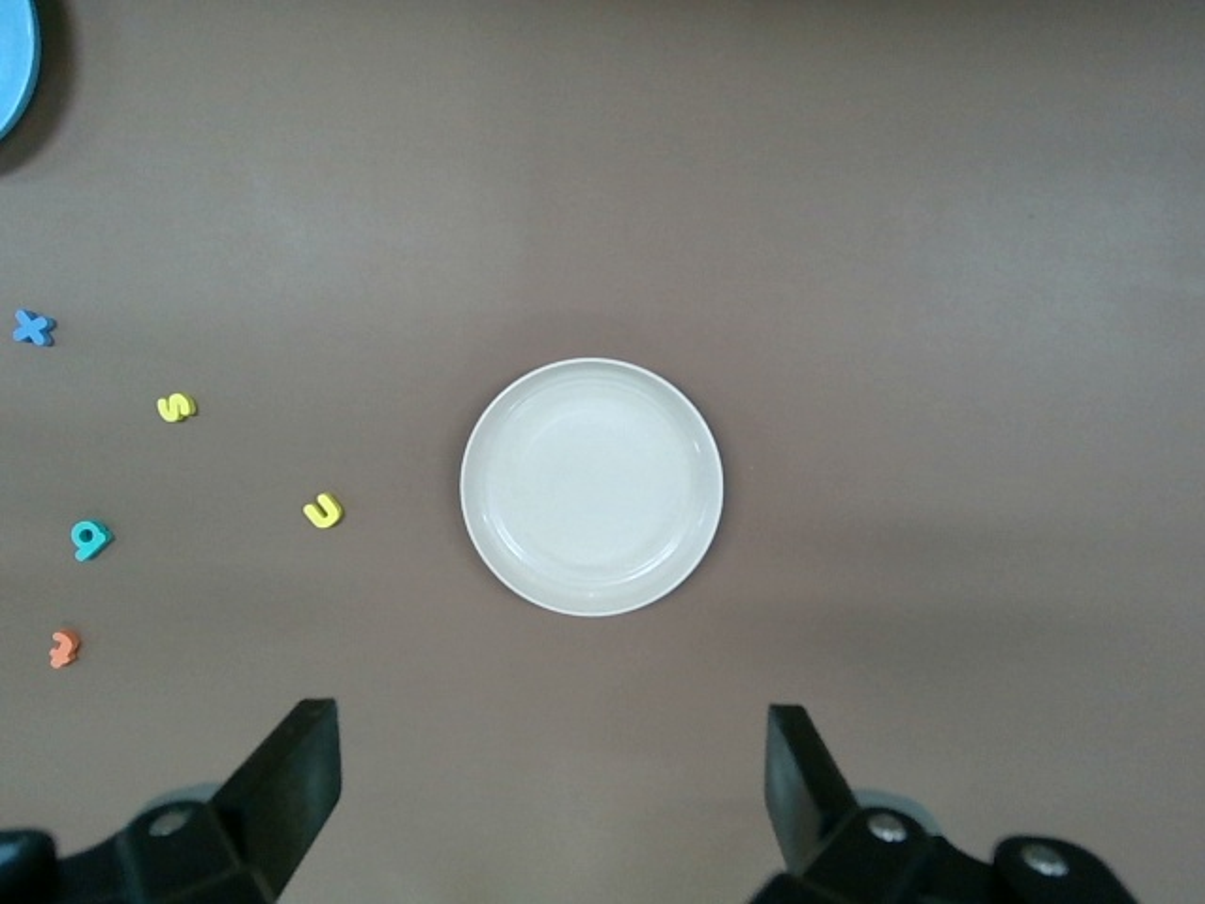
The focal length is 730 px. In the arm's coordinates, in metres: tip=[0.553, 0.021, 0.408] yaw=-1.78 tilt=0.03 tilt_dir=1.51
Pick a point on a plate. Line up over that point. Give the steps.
Plate: pixel (592, 475)
Spot straight below the gripper: (603, 468)
Offset right in the image ≈ -0.009 m
Offset up in the image ≈ -0.005 m
Image right, in the arm's axes = (cos(yaw), sin(yaw)) = (cos(-1.78), sin(-1.78)) = (-0.208, -0.978)
Image up, in the arm's axes = (-sin(yaw), cos(yaw)) = (0.978, -0.208)
Move = offset right × image right + offset up × image up = -0.009 × (-0.208, -0.978) + (-0.005) × (0.978, -0.208) = (-0.003, 0.010) m
Goal = tip + move = (0.553, 0.021) + (-0.003, 0.010) = (0.550, 0.031) m
Distance to move = √((-0.003)² + 0.010²) = 0.010 m
Lined up to begin with (within 0.02 m)? 0.010 < 0.02, so yes
